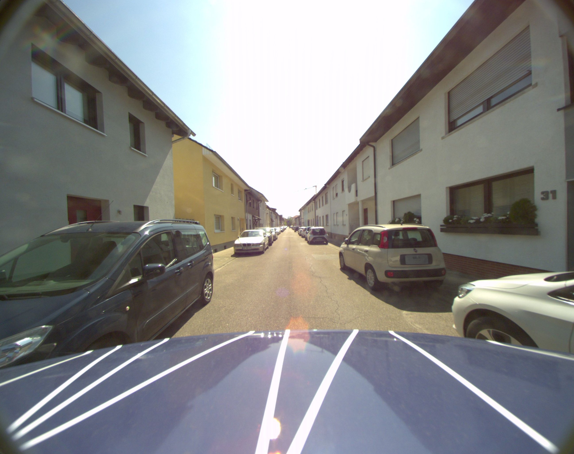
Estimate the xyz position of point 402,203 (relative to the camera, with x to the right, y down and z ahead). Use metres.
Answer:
(4.99, -1.11, 8.83)

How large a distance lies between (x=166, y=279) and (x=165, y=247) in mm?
517

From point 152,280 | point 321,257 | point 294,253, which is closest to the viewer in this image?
point 152,280

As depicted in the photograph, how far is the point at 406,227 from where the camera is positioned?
26.0ft

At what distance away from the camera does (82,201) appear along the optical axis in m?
4.72

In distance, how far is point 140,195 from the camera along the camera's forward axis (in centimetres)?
660

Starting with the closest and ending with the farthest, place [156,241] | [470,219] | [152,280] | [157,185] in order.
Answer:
1. [152,280]
2. [156,241]
3. [470,219]
4. [157,185]

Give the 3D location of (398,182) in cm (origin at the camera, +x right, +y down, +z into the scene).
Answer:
(480, -205, 879)

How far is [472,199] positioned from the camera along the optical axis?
5.83 m

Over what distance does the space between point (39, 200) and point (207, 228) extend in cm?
754

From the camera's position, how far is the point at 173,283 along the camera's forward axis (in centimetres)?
296

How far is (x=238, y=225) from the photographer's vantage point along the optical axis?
60.7 ft

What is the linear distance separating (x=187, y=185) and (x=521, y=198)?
499 inches

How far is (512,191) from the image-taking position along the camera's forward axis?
481 cm

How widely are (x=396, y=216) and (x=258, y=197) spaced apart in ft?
69.4

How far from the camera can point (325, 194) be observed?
26562 mm

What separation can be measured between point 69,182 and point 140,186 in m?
2.14

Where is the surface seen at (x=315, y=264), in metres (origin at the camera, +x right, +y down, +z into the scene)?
(1.16, 1.50, 8.65)

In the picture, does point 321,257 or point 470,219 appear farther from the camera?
point 321,257

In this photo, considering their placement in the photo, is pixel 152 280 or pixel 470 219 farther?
pixel 470 219

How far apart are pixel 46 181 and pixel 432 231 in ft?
33.3

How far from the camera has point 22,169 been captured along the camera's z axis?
12.0 feet

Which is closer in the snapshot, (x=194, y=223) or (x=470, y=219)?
(x=470, y=219)
